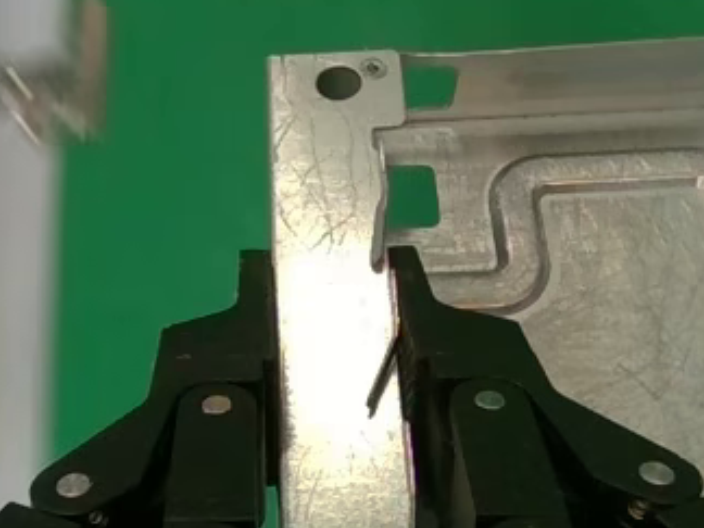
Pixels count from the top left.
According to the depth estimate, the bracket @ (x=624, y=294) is 191 millimeters from the camera.
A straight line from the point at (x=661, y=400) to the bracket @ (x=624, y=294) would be 22 millimeters long.
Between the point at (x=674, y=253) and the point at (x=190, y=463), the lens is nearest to the point at (x=190, y=463).
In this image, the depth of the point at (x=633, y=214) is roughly 199 millimeters.
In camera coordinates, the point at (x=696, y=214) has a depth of 200 millimeters.
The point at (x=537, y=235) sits 196 millimeters from the camera.
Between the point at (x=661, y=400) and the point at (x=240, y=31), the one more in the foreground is the point at (x=661, y=400).
